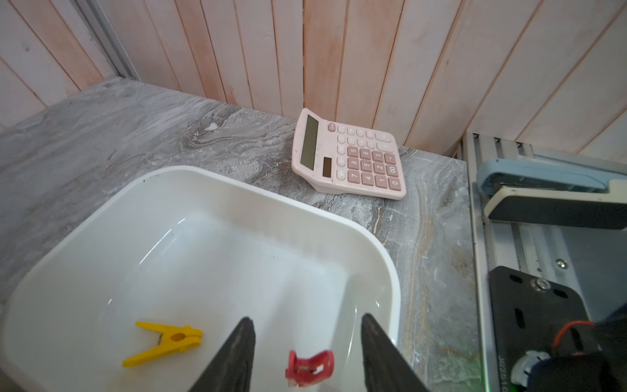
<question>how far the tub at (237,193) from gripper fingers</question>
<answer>It measures 0.146 m.</answer>
